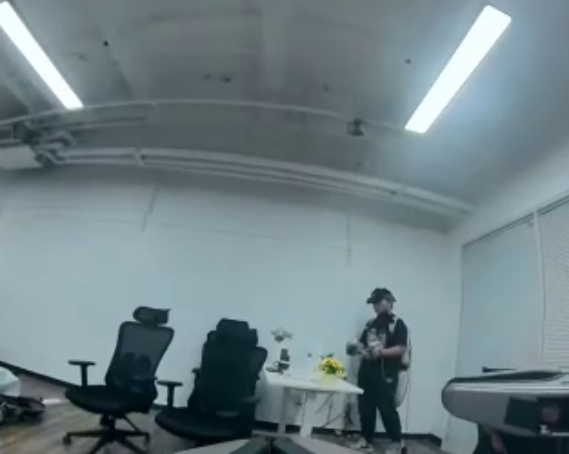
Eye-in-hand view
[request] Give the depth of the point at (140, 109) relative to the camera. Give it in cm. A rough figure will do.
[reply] Approximately 304 centimetres.
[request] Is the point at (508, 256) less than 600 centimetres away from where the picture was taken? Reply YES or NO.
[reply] YES
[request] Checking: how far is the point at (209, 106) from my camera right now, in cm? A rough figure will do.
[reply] Approximately 312 centimetres.
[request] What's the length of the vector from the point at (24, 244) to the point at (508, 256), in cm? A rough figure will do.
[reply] Just about 569 centimetres.
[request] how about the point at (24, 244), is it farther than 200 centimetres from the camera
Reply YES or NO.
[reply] YES
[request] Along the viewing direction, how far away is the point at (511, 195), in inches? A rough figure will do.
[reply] I'd estimate 98 inches.
